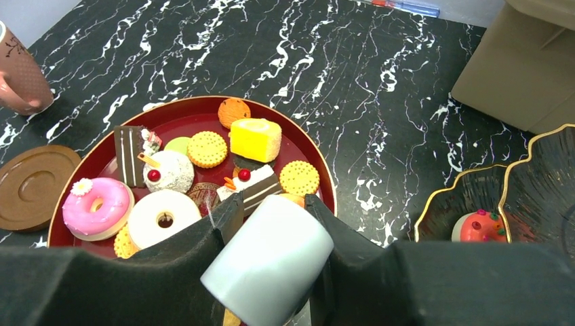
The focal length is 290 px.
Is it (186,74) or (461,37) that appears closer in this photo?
(186,74)

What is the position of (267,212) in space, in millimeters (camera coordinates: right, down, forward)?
(-6, 14, 85)

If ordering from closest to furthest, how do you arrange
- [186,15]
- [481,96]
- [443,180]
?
[443,180] < [481,96] < [186,15]

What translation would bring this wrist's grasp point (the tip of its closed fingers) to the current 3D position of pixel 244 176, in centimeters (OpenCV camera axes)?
(-3.7, -0.7, 15.6)

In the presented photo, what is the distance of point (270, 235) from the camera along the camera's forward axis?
0.080 meters

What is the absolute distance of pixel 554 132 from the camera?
0.724ft

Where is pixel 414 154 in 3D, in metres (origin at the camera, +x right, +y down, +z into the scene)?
(0.162, -0.015, 0.376)

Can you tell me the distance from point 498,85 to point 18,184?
588 mm

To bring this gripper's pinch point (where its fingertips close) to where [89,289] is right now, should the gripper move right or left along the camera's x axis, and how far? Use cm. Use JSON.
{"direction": "left", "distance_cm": 1.8}

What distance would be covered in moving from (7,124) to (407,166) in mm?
537

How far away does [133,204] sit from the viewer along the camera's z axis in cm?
32.5

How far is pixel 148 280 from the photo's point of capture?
47 millimetres

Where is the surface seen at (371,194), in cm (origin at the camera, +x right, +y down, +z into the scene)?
(10.0, 3.4, 34.9)

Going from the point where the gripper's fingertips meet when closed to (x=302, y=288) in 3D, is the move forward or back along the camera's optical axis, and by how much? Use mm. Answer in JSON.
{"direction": "back", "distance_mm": 70}

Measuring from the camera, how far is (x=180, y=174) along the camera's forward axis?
1.067 ft

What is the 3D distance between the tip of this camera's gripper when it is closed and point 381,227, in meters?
0.219

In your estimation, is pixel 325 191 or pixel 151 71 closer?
pixel 325 191

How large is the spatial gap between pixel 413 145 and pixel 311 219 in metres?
0.338

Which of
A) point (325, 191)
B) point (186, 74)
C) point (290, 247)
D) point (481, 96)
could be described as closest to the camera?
point (290, 247)

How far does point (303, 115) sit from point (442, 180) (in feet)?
0.641

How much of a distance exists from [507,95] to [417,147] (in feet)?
0.402

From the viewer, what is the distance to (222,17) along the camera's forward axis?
0.510 m

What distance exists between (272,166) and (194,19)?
1.094ft

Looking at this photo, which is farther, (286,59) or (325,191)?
(286,59)

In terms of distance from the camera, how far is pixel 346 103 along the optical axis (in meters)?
0.416

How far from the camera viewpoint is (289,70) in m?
0.448

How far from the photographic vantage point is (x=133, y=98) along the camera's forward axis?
419 millimetres
